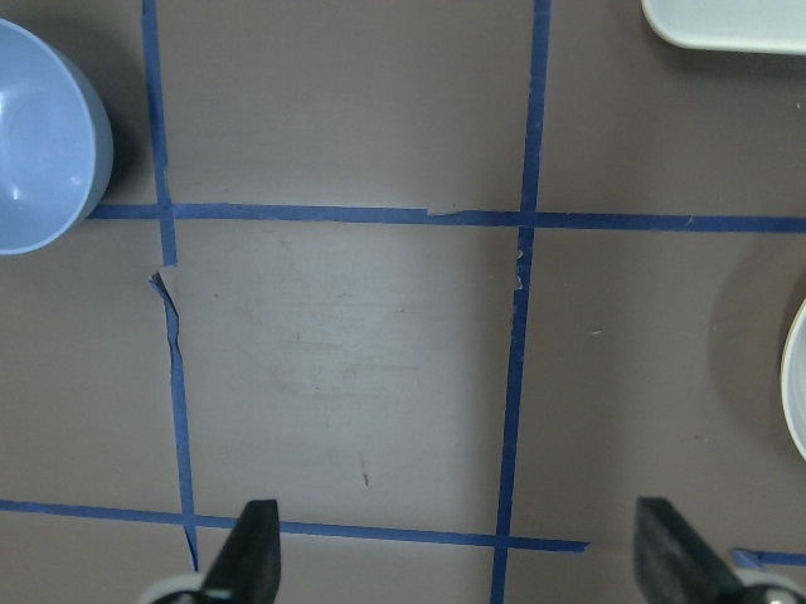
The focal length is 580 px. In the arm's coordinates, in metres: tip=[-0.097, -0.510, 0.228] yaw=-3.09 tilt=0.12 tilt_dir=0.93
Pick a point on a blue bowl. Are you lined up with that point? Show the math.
Blue bowl: at (54, 122)
Spot straight below the gripper: (453, 317)
Gap right in the picture ≈ -0.255 m
Gap up in the picture ≈ 0.132 m
Picture right, in the arm's axes = (cos(yaw), sin(yaw)) = (cos(-3.09), sin(-3.09)) = (-0.999, -0.052)
Picture up, in the arm's axes = (-sin(yaw), cos(yaw)) = (0.052, -0.999)
Move = gap right × picture right + gap up × picture up = -0.255 × (-0.999, -0.052) + 0.132 × (0.052, -0.999) = (0.262, -0.119) m
Goal = tip + move = (-0.097, -0.510) + (0.262, -0.119) = (0.165, -0.629) m
Length of the move = √(0.262² + (-0.119)²) = 0.288 m
Lined up (within 0.02 m)? 0.288 ≥ 0.02, so no
